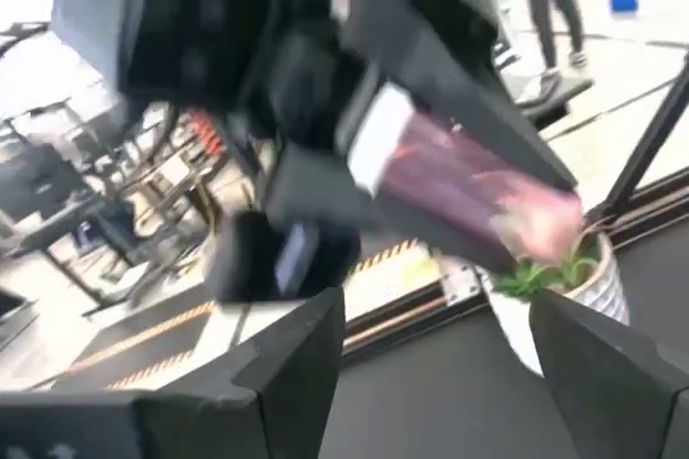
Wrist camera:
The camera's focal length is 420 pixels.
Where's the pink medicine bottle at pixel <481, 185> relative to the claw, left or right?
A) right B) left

A

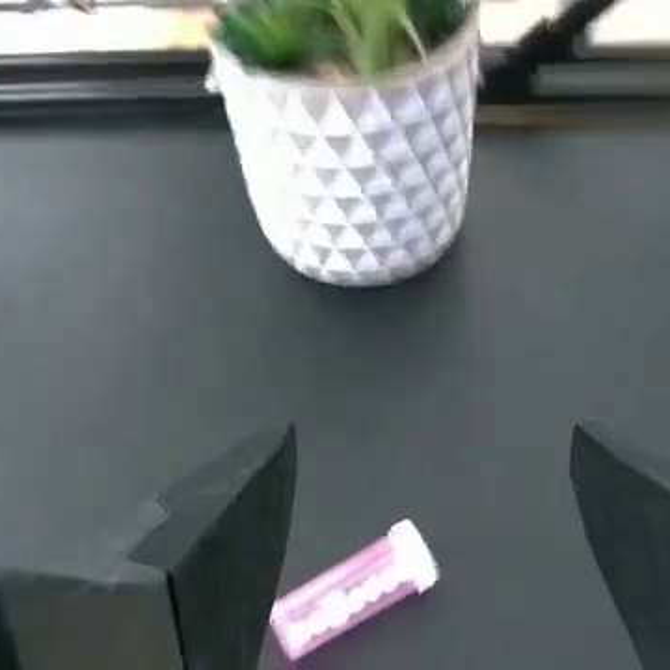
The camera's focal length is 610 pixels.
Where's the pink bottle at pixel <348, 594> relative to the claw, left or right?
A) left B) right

A

